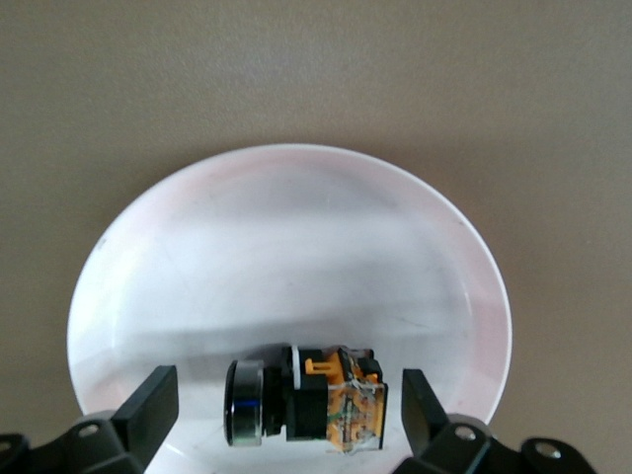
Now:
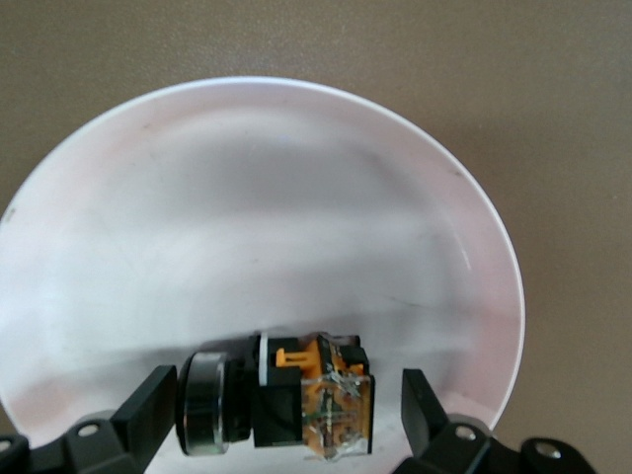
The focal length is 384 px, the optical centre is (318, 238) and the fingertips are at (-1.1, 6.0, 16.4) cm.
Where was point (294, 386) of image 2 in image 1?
[322, 391]
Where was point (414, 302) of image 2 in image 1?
[420, 323]
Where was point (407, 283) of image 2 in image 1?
[414, 307]
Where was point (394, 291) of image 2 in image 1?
[403, 313]
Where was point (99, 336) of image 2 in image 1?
[153, 343]
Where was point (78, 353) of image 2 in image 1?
[134, 356]
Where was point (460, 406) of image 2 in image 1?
[460, 407]
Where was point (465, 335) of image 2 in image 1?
[462, 351]
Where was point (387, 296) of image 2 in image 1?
[397, 317]
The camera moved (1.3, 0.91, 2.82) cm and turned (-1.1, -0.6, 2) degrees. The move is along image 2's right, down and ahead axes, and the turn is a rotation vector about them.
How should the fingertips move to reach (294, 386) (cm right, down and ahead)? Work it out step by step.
In image 1: (322, 391)
Lens distortion: small
Corrected for the turn = (322, 391) rotated by (1.1, 0.6, -2) degrees = (331, 382)
Disparity in x = 331 - 294 = 37 px
Pixels from centre = 331 - 318 = 13 px
Depth = (focal length × move right - pixels from centre × move ahead) / disparity = (384 × 1.3 - 13 × 2.82) / 37 = (499.2 - 36.66) / 37 = 462.54 / 37 = 12.5 cm
Right of the camera = (x - centre x) × depth / focal length = (294 - 318) × 12.5 / 384 = -0.8 cm
Down from the camera = (y - centre y) × depth / focal length = (386 - 238) × 12.5 / 384 = 4.8 cm
From the fingertips = (right, down, depth) - fingertips = (-0.8, 4.8, 12.5) - (-1.1, 6.0, 16.4) = (0.3, -1.2, -3.9) cm
Would closing now pinch that exact spot? maybe
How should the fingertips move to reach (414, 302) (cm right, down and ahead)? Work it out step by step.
In image 1: (420, 323)
Lens distortion: small
Corrected for the turn = (420, 323) rotated by (1.1, 0.6, -2) degrees = (427, 312)
Disparity in x = 427 - 414 = 13 px
Pixels from centre = 427 - 318 = 109 px
Depth = (focal length × move right - pixels from centre × move ahead) / disparity = (384 × 1.3 - 109 × 2.82) / 13 = (499.2 - 307.38) / 13 = 191.82 / 13 = 14.8 cm
Right of the camera = (x - centre x) × depth / focal length = (414 - 318) × 14.8 / 384 = 3.7 cm
Down from the camera = (y - centre y) × depth / focal length = (302 - 238) × 14.8 / 384 = 2.5 cm
From the fingertips = (right, down, depth) - fingertips = (3.7, 2.5, 14.8) - (-1.1, 6.0, 16.4) = (4.8, -3.5, -1.6) cm
Would closing now pinch that exact spot? no
